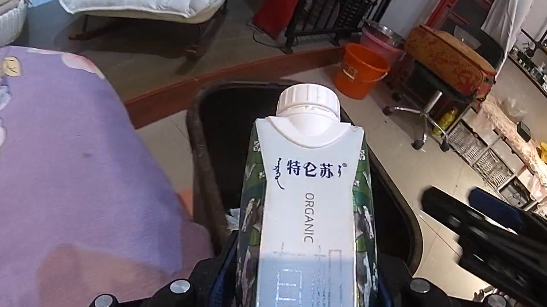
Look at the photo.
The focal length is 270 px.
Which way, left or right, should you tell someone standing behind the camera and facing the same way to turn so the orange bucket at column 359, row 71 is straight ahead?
Right.
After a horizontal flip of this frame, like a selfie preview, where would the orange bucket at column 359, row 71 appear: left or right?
Left.
